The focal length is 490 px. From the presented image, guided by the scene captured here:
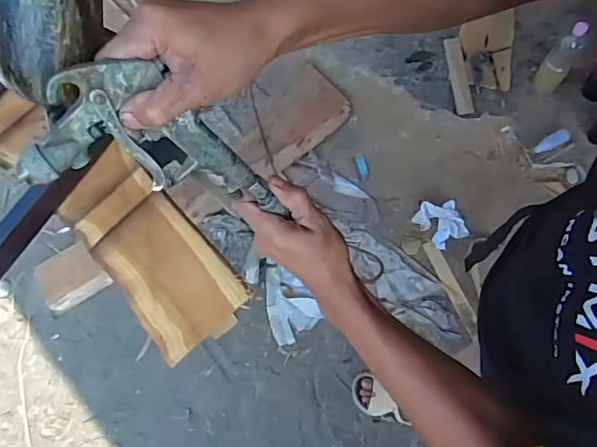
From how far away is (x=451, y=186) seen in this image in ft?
4.955

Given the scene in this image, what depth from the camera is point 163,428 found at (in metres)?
1.388

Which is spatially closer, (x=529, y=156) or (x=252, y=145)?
(x=529, y=156)

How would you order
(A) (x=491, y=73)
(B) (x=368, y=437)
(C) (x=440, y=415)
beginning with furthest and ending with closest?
(A) (x=491, y=73) → (B) (x=368, y=437) → (C) (x=440, y=415)

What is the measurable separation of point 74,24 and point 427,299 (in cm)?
126.4

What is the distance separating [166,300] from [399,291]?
0.867 meters

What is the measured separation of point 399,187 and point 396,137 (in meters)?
0.163

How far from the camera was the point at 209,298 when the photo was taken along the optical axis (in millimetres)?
736

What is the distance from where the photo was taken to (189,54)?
1.098 feet

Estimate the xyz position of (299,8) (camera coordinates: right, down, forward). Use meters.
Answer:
(0.001, -0.156, 0.357)

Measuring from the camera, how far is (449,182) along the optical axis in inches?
59.47

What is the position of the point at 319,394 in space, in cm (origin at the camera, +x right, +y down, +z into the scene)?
(5.9, 48.1, 138.4)

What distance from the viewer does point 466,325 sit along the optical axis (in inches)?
54.87

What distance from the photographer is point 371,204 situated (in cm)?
154.3

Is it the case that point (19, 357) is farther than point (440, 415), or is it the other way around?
point (19, 357)

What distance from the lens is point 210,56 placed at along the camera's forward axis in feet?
1.100

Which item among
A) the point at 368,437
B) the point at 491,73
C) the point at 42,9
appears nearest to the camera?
the point at 42,9

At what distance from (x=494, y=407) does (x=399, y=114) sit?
48.54 inches

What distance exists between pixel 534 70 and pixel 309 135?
27.95 inches

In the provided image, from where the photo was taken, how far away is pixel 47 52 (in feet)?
1.061

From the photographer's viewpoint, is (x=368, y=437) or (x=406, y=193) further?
(x=406, y=193)

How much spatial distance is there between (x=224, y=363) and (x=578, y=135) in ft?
3.922

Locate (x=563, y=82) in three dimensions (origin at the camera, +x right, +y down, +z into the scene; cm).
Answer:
(77.8, -41.3, 144.6)
